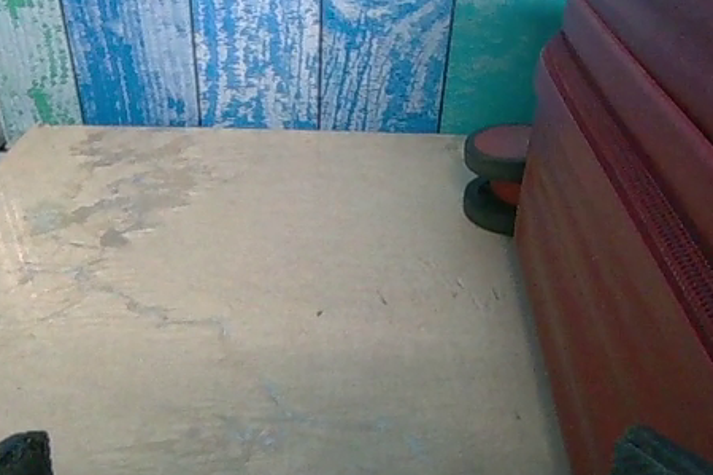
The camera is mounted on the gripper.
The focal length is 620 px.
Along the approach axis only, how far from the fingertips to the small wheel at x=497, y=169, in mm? 274 millimetres
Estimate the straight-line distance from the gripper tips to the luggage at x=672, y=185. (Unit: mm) 123 millimetres
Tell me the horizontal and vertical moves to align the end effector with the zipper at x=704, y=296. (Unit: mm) 84 millimetres right, 0 millimetres up
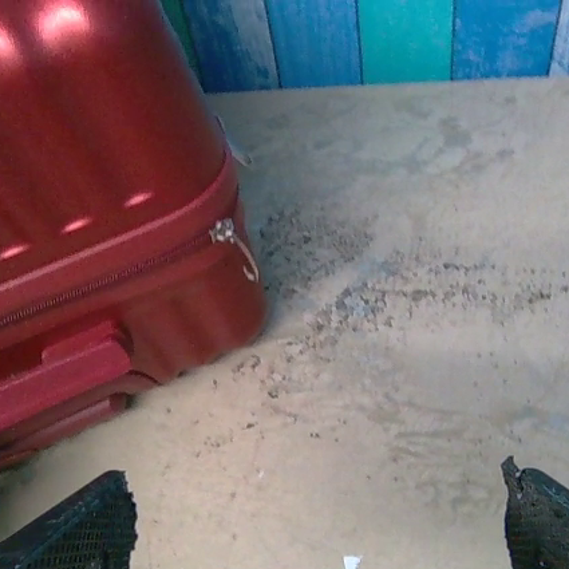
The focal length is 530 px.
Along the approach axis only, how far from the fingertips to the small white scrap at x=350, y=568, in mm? 119 millimetres
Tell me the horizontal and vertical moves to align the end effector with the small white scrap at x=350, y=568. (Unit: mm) 17 millimetres right, 179 millimetres down
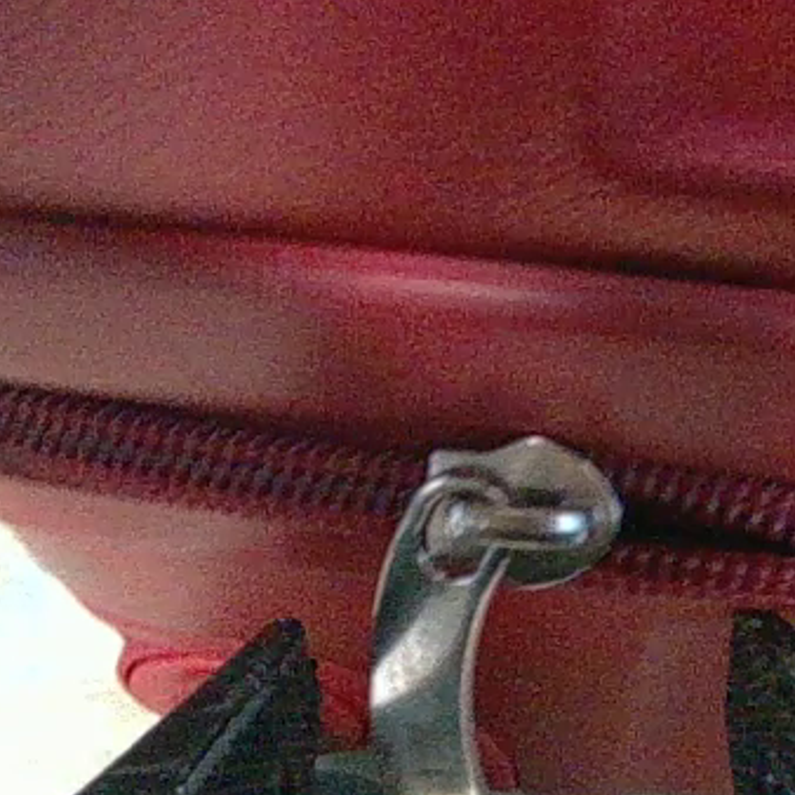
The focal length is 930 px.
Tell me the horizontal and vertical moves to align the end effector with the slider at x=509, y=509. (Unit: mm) 1 millimetre left, 18 millimetres up
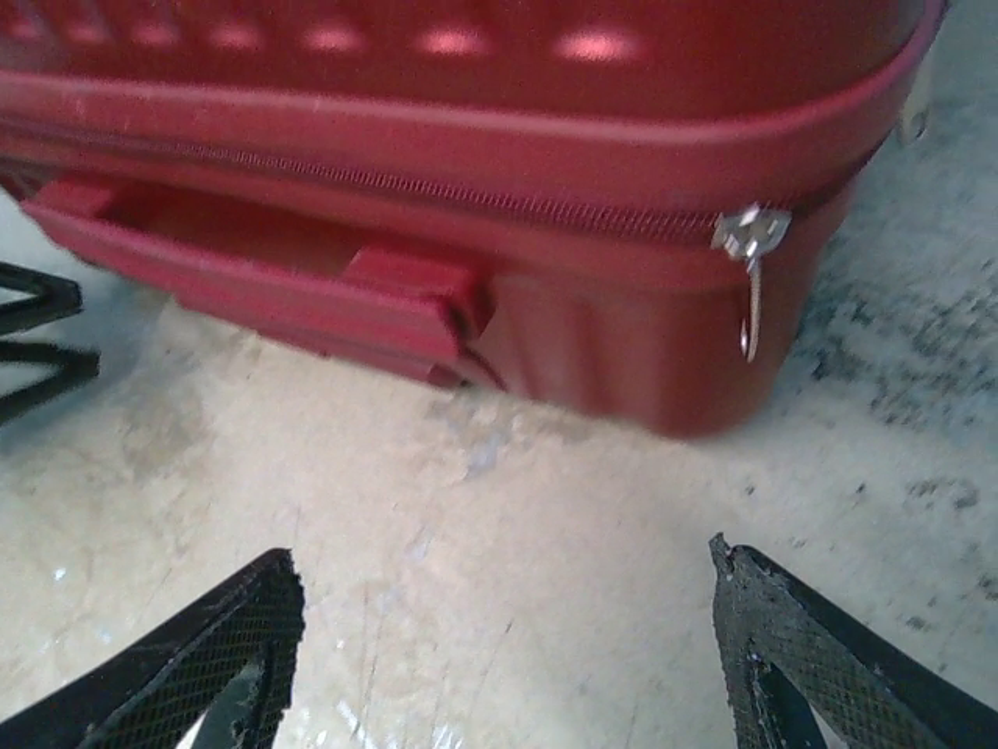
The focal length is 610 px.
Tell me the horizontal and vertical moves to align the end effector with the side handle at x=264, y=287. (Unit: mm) 82 millimetres left, 3 millimetres up
